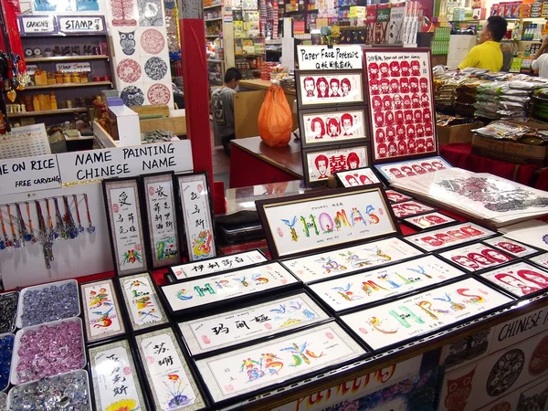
The nearer to the camera, of the red plastic bag and the framed name painting at <325, 219>, is the framed name painting.
Point <201, 141> sits 7.4 feet from the camera.
Of the hanging keychain at <13, 228> and the small framed portrait at <331, 126>, nearest the camera position is the hanging keychain.
Of point <62, 263> and point <13, 345>, the camera is closer to point <13, 345>.
In camera coordinates, the framed calligraphy artwork at <425, 312> has a depth of 6.3 feet.
